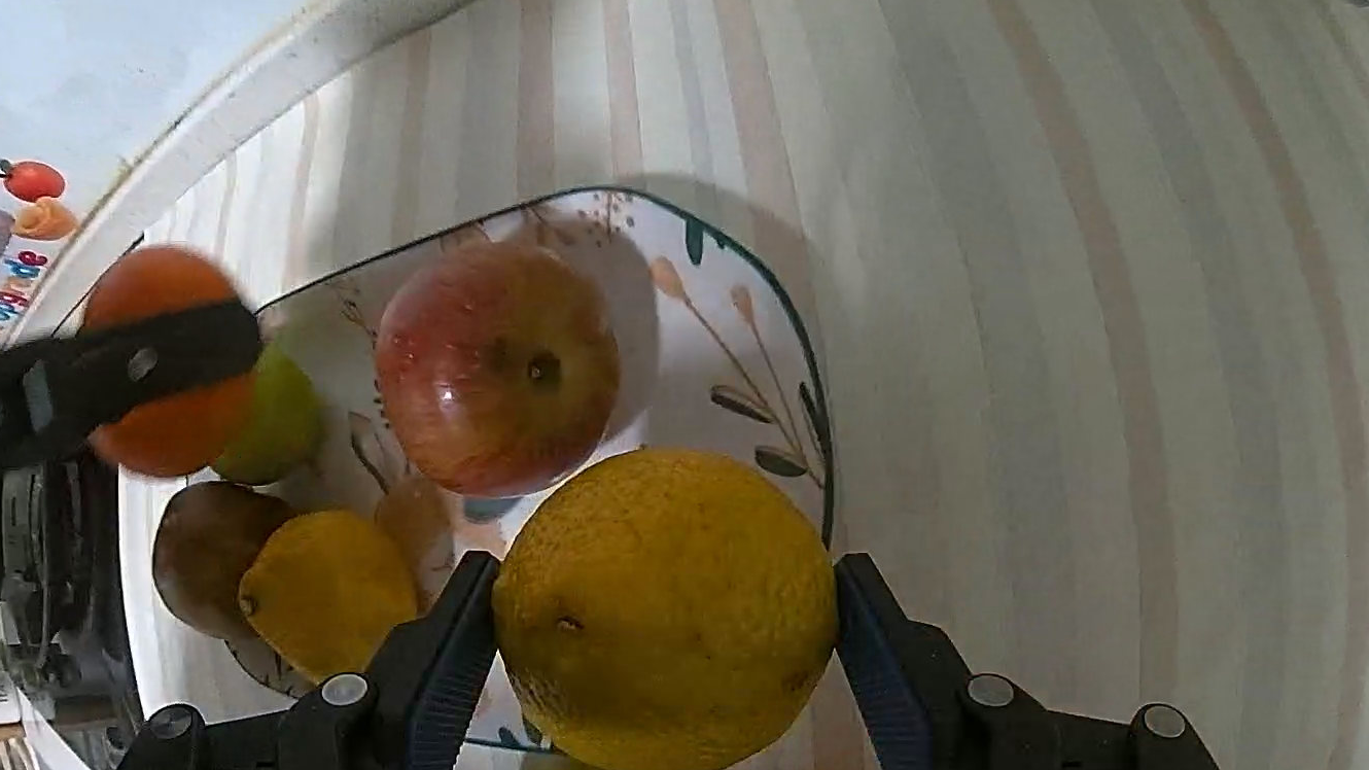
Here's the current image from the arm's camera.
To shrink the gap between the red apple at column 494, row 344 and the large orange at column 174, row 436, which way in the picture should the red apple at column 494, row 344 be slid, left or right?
Left
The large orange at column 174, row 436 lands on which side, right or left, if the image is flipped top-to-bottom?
Left
